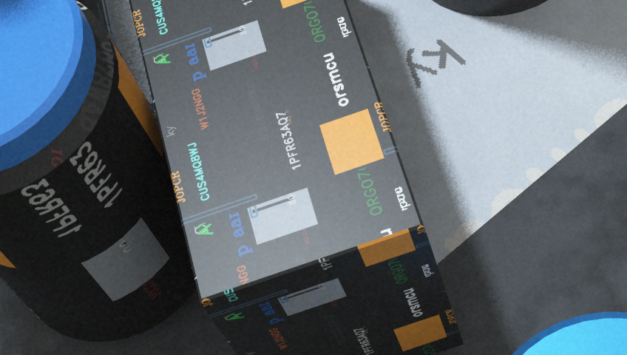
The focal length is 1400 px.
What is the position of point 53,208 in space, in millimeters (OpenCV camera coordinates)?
(-80, 10, 430)

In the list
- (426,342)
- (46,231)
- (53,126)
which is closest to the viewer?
(53,126)

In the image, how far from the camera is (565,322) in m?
0.45

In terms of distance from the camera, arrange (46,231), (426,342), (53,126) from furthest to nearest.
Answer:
(426,342) → (46,231) → (53,126)

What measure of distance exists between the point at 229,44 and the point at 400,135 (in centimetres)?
10.1

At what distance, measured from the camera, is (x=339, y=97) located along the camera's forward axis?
43.7cm

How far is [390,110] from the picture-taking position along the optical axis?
539mm

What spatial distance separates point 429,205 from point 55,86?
0.17 meters

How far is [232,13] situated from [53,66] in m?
0.08

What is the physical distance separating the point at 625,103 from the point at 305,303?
0.526 feet

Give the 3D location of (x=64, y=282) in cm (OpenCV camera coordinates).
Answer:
(-8.3, 3.5, 46.7)

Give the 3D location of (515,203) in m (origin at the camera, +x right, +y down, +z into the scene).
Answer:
(0.073, 0.009, 0.508)

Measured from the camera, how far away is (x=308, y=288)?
1.388 feet

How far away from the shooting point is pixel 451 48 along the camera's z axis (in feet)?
1.79

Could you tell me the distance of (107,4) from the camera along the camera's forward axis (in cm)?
58.6

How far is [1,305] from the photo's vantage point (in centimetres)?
53.6

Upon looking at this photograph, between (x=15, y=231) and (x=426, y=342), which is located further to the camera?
(x=426, y=342)

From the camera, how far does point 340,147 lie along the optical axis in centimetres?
42.8

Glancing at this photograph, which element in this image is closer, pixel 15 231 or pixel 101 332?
pixel 15 231

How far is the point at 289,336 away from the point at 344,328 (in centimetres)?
1.9

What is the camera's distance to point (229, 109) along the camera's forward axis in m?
0.44

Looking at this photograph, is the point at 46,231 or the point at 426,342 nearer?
the point at 46,231
